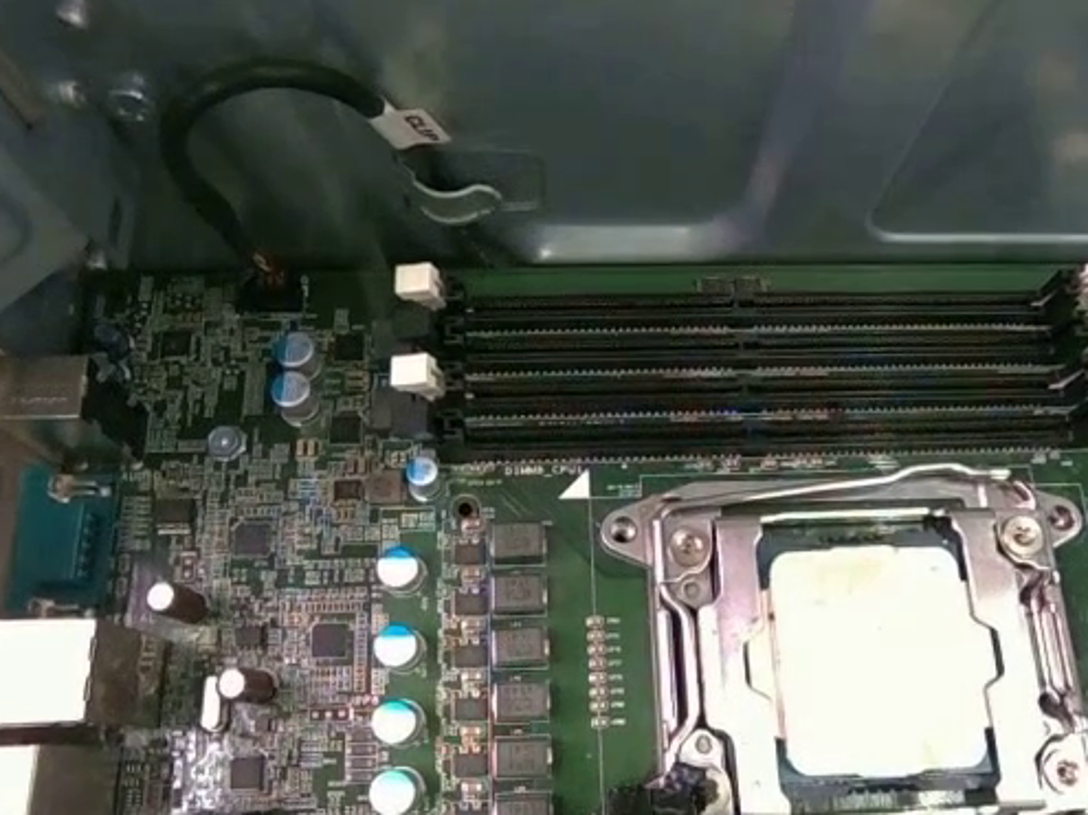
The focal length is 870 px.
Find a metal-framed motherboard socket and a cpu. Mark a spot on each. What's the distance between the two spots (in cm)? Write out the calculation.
Metal-framed motherboard socket: pixel (700, 649), depth ≈ 17.1 cm
Cpu: pixel (880, 657), depth ≈ 17.0 cm
Offset in the image plane ≈ 3.5 cm
Depth offset = 17.1 − 17.0 = 0.1 cm
Distance = √(offset in the image plane² + depth offset²) = √(3.5² + 0.1²) = 3.5 cm
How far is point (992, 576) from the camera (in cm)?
17.7
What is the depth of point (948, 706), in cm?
16.8
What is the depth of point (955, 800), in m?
0.166
